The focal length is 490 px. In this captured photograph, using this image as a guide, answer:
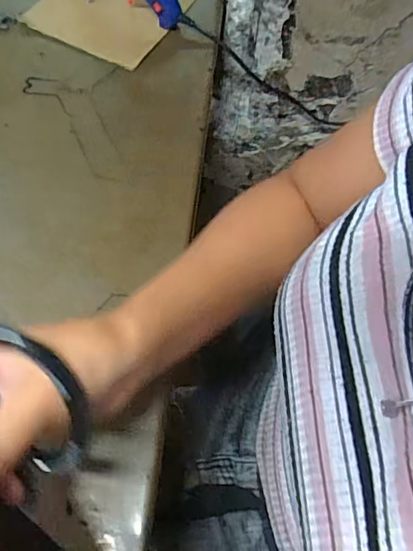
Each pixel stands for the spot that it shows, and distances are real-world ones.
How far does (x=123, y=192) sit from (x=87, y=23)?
244 mm

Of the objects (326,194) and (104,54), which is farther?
(104,54)

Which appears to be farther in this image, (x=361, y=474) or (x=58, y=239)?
(x=58, y=239)

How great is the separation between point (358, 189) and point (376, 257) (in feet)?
0.36

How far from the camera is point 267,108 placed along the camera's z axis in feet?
1.94

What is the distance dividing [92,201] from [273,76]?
26.2 centimetres

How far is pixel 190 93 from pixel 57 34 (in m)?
0.17

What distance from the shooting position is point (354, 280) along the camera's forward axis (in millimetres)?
253

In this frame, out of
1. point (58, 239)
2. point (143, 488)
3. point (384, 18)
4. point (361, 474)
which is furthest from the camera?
point (384, 18)

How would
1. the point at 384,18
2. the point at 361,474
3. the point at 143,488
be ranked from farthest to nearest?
the point at 384,18, the point at 143,488, the point at 361,474

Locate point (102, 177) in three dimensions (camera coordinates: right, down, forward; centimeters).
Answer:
(-9.7, -9.1, 43.6)

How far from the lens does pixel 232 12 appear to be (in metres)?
0.56

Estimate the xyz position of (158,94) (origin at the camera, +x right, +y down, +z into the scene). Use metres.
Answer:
(-0.051, -0.186, 0.485)

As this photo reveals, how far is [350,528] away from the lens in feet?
0.75

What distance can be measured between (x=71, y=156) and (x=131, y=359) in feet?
0.82

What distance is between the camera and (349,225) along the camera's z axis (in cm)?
27.2

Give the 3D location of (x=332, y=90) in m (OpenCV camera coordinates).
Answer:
(0.134, -0.207, 0.556)

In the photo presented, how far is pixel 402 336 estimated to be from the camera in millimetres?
228

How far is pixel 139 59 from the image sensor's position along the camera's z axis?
501 millimetres

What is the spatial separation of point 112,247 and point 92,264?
23 mm

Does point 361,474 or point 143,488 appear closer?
point 361,474

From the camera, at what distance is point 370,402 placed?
0.24 m

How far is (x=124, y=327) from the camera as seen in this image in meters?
0.27
